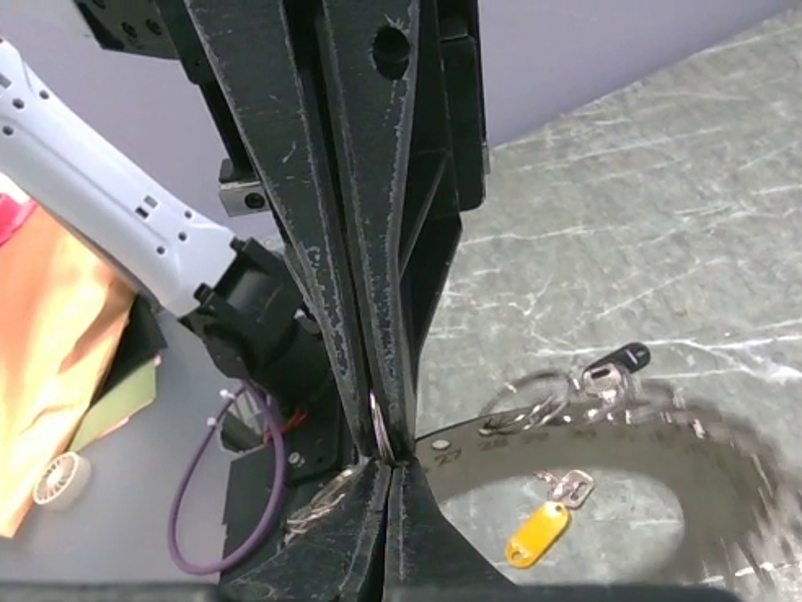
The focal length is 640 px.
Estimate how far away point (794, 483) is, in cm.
34.5
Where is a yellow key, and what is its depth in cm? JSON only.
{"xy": [550, 521], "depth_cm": 39.5}
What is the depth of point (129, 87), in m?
0.66
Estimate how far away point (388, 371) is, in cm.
13.4
